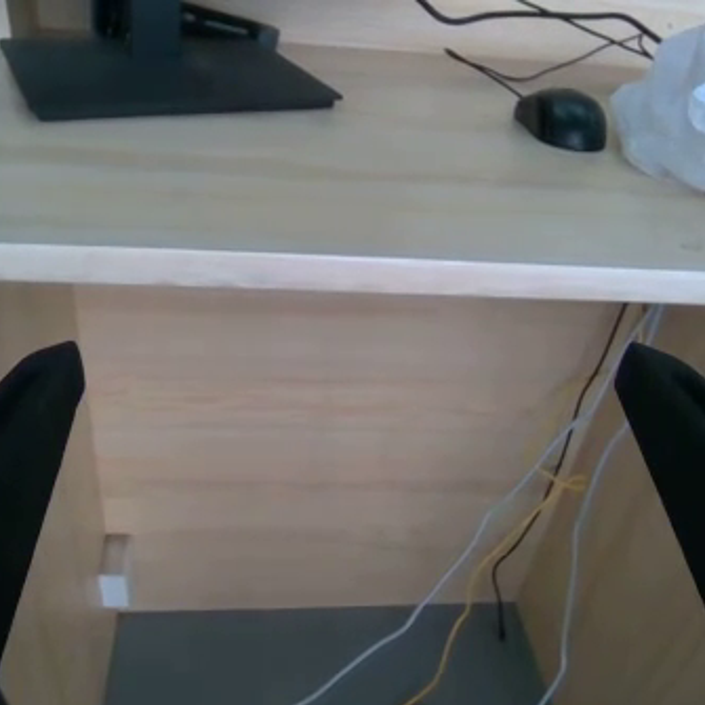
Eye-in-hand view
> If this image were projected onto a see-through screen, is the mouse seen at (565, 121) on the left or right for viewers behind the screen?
left
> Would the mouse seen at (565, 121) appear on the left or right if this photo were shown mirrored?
left
